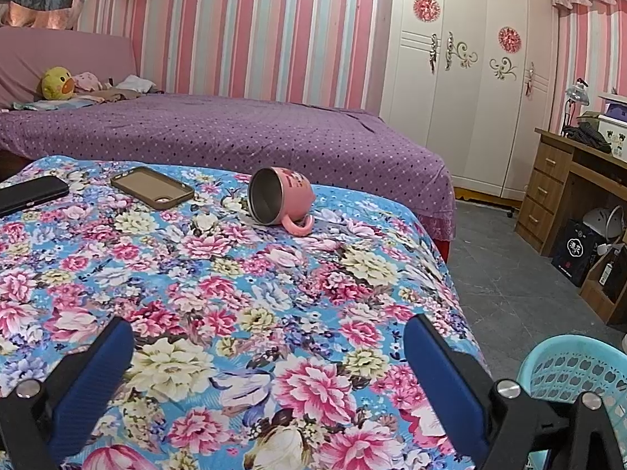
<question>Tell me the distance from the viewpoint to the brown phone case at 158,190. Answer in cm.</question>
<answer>51.4 cm</answer>
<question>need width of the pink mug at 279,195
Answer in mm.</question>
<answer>91 mm</answer>
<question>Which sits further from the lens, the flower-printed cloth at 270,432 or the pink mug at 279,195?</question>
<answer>the pink mug</answer>
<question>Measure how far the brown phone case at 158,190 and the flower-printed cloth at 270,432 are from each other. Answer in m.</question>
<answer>0.410 m</answer>
